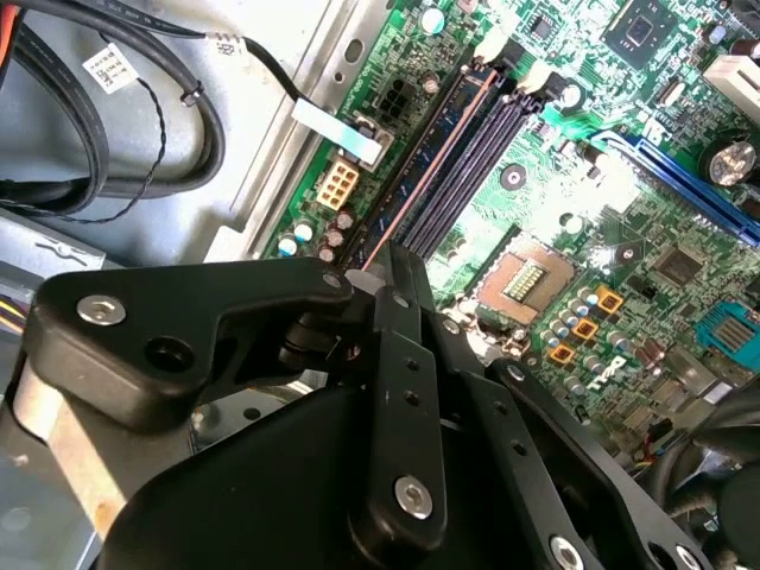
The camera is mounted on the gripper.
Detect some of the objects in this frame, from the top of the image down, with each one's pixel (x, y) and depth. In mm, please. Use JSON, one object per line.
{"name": "black cable", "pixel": [169, 29], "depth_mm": 165}
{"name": "black cable", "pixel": [31, 51], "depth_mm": 149}
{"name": "black cable", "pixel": [211, 154], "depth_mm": 199}
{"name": "green motherboard", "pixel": [609, 251], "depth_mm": 229}
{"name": "black cable", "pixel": [740, 409], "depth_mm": 210}

